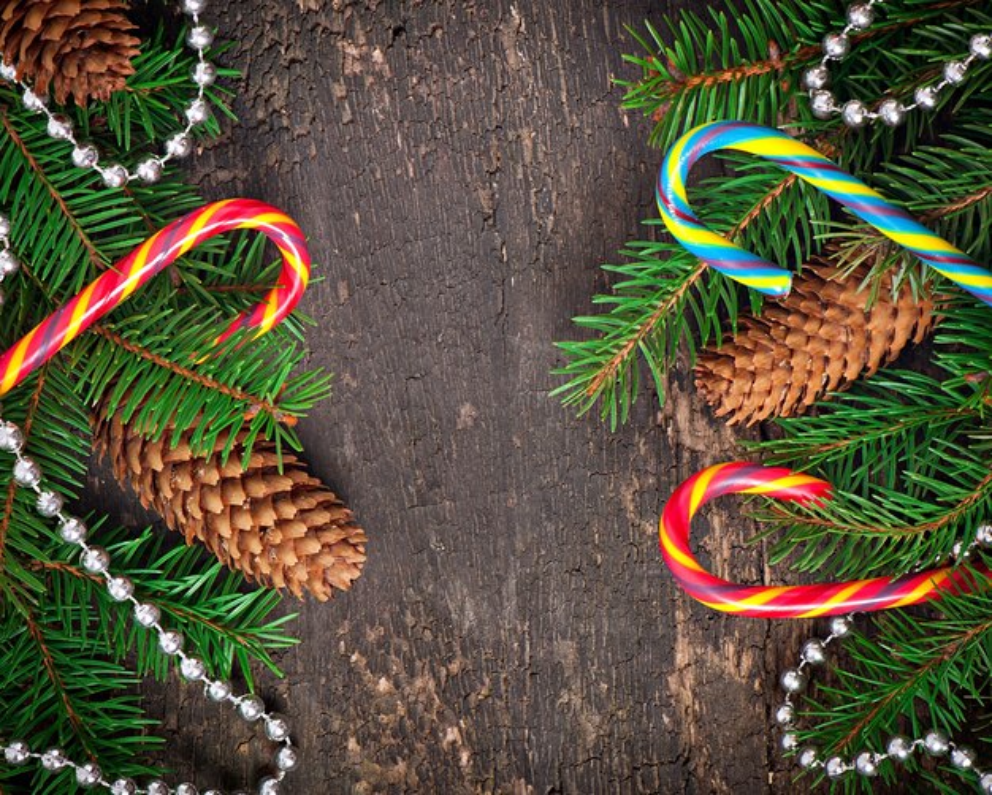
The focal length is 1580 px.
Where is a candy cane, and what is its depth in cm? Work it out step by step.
Pixel: (785, 596)
Edge pixels: (661, 517), (969, 589)
Apparent size = sqrt((969 - 661)^2 + (589 - 517)^2) = 316 px
True size ≈ 11.8 cm
Distance from the camera = focal length * true size / apparent size = 1580 * 11.8 / 316 = 59.0 cm
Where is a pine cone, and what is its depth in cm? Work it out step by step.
Pixel: (243, 509)
Edge pixels: (94, 426), (360, 566)
Apparent size = sqrt((360 - 94)^2 + (566 - 426)^2) = 301 px
True size ≈ 11.4 cm
Distance from the camera = focal length * true size / apparent size = 1580 * 11.4 / 301 = 59.8 cm
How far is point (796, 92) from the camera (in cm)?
56.7
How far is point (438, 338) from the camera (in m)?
0.626
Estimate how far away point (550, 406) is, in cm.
63.0
